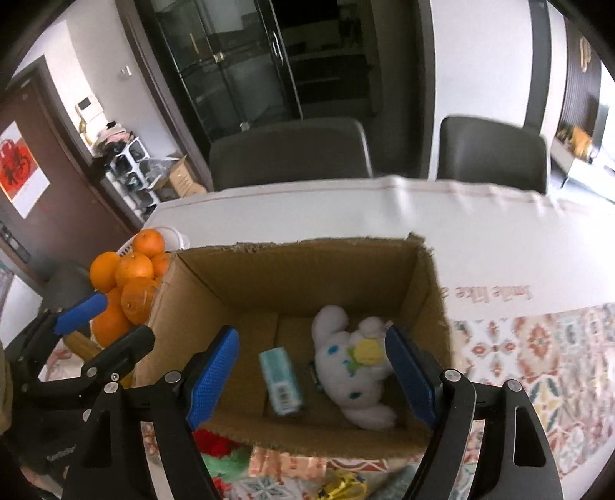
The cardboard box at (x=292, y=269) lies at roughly 0.210 m from the camera.
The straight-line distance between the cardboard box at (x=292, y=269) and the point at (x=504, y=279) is 0.319 m.
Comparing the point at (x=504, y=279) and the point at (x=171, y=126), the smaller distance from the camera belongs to the point at (x=504, y=279).
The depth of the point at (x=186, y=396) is 0.063 m.
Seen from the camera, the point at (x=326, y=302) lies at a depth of 0.257 m.
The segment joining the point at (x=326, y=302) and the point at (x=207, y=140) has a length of 1.586 m.
